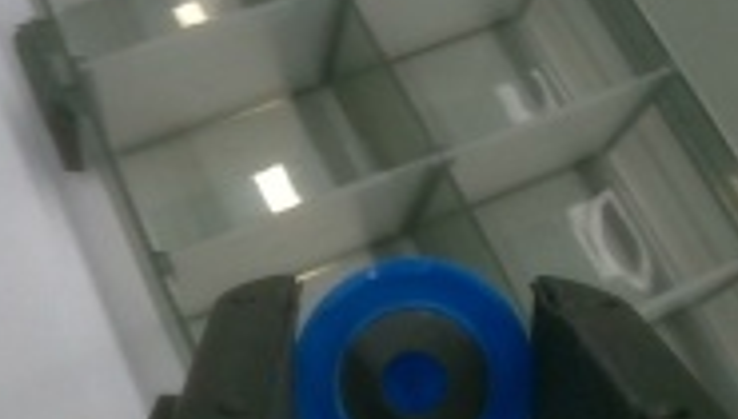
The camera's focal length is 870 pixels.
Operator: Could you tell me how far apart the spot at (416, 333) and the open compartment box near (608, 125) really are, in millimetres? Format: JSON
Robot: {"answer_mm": 144}
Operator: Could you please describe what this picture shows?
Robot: It is a slightly blurry view of a clear or greyish container split into compartments by dividers, with a round blue and black part between dark gripper fingers in the foreground.
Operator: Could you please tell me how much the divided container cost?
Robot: I'm sorry, but the photo doesn't show what the container cost, so I can't tell.
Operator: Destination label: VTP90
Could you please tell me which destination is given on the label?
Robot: The destination given on the label is VTP90.
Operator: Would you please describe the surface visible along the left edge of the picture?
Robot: It is a plain, pale surface that looks white or light grey.
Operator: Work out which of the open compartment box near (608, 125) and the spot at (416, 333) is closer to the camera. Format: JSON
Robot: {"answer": "spot at (416, 333)"}
